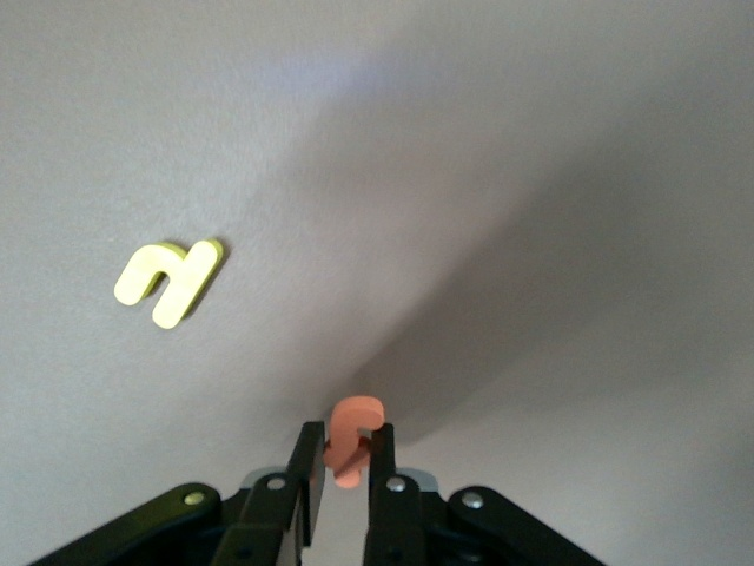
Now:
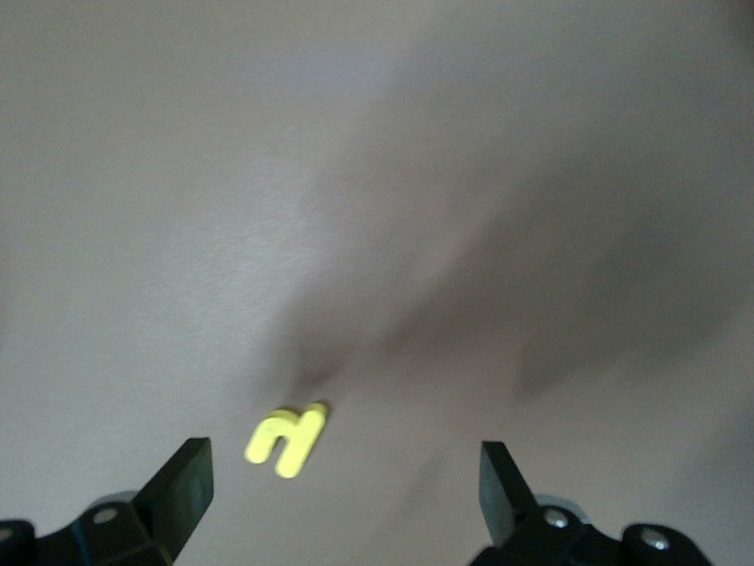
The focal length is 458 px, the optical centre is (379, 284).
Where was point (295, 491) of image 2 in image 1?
[169, 350]
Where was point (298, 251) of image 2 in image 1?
[215, 38]
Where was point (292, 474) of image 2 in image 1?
[171, 326]
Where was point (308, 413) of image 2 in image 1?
[199, 246]
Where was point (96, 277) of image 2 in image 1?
out of view
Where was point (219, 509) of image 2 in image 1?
[75, 360]
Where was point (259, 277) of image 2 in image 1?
[161, 64]
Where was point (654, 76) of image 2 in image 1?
out of view
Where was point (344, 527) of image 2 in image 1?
[227, 401]
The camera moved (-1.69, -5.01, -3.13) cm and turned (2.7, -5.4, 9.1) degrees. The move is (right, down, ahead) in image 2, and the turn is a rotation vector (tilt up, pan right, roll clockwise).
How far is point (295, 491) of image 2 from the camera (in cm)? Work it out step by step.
Same point in image 1: (169, 350)
Lens distortion: small
With the camera's turn undone = (169, 350) rotated by (-2.7, 5.4, -9.1) degrees = (232, 398)
Disparity in y = 398 - 491 = -93 px
Pixels from centre = 398 - 284 = 114 px
Depth = (focal length * move down - pixels from centre * move ahead) / disparity = (458 * (-5.01) - 114 * (-3.13)) / (-93) = (-2294.58 - (-356.82)) / (-93) = -1937.76 / (-93) = 20.8 cm
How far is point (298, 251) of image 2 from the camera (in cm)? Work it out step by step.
Same point in image 1: (215, 38)
Lens distortion: small
With the camera's turn undone = (215, 38) rotated by (-2.7, 5.4, -9.1) degrees = (232, 96)
Disparity in y = 96 - 251 = -155 px
Pixels from centre = 96 - 284 = -188 px
Depth = (focal length * move down - pixels from centre * move ahead) / disparity = (458 * (-5.01) - (-188) * (-3.13)) / (-155) = (-2294.58 - 588.44) / (-155) = -2883.02 / (-155) = 18.6 cm
